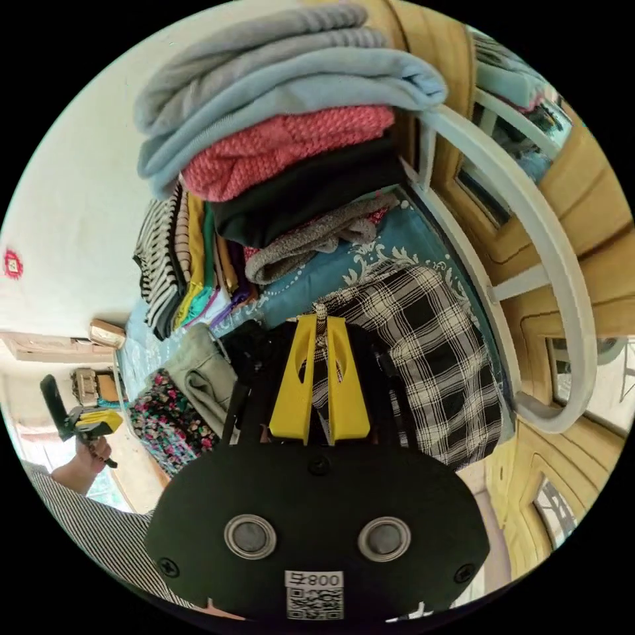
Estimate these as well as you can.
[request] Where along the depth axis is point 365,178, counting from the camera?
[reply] 13.7 cm
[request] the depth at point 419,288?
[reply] 16.3 cm
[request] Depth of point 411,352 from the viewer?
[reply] 16.4 cm
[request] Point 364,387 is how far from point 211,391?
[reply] 14.7 cm
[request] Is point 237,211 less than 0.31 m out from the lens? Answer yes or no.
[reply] yes
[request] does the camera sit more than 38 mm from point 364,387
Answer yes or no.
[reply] yes
